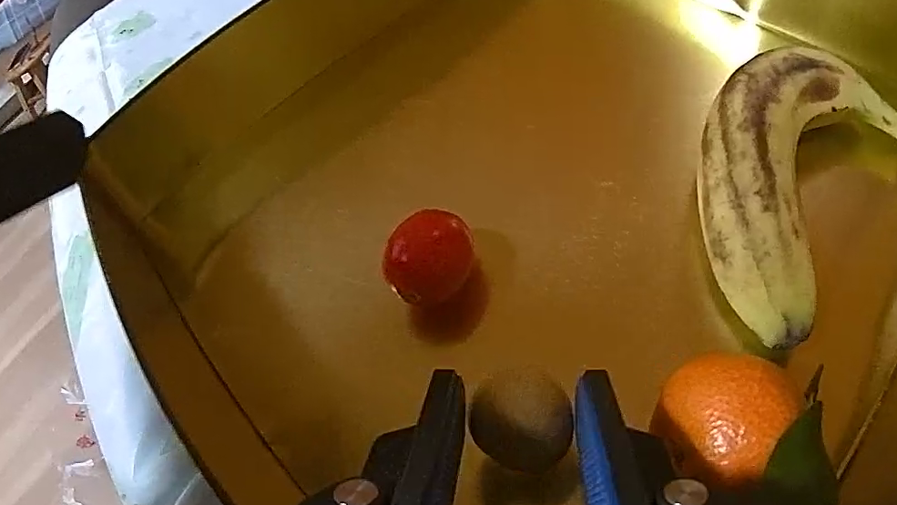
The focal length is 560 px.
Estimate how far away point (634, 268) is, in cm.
17.7
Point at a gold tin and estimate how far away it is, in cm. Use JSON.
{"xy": [312, 112], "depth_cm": 24.5}
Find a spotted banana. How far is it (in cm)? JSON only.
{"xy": [758, 202], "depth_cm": 14.7}
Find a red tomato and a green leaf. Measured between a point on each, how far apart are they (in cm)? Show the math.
Red tomato: pixel (429, 256), depth ≈ 16.2 cm
Green leaf: pixel (800, 458), depth ≈ 9.6 cm
Offset in the image plane ≈ 9.1 cm
Depth offset = 16.2 - 9.6 = 6.6 cm
Straight-line distance = √(offset in the image plane² + depth offset²) = √(9.1² + 6.6²) = 11.2 cm
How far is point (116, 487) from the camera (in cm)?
15.5
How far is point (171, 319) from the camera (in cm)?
16.9
